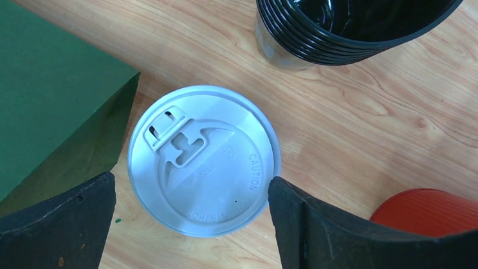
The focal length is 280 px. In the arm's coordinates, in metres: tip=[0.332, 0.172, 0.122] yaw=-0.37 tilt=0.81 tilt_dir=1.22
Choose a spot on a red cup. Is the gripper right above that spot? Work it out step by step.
Red cup: pixel (431, 212)
Going straight down, the gripper lands at: (191, 178)
Gap right in the image ~ 0.178 m
Gap up in the image ~ -0.037 m
Image right, in the arm's axes = (cos(yaw), sin(yaw)) = (cos(-0.37), sin(-0.37)) = (0.932, -0.362)
Image up, in the arm's axes = (-sin(yaw), cos(yaw)) = (0.362, 0.932)
Move = gap right * image right + gap up * image up = 0.178 * (0.932, -0.362) + (-0.037) * (0.362, 0.932) = (0.153, -0.099) m
New position = tip + move = (0.332, 0.172) + (0.153, -0.099) = (0.485, 0.073) m
Distance to move = sqrt(0.153**2 + (-0.099)**2) = 0.182 m
Lined up (within 0.02 m)? 0.182 >= 0.02, so no
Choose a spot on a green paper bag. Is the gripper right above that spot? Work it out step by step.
Green paper bag: pixel (33, 92)
Going straight down, the gripper lands at: (191, 178)
Gap right in the image ~ -0.083 m
Gap up in the image ~ 0.047 m
Image right, in the arm's axes = (cos(yaw), sin(yaw)) = (cos(-0.37), sin(-0.37)) = (0.932, -0.362)
Image up, in the arm's axes = (-sin(yaw), cos(yaw)) = (0.362, 0.932)
Move = gap right * image right + gap up * image up = -0.083 * (0.932, -0.362) + 0.047 * (0.362, 0.932) = (-0.060, 0.074) m
New position = tip + move = (0.332, 0.172) + (-0.060, 0.074) = (0.272, 0.246) m
Distance to move = sqrt((-0.060)**2 + 0.074**2) = 0.095 m
Lined up (within 0.02 m)? 0.095 >= 0.02, so no
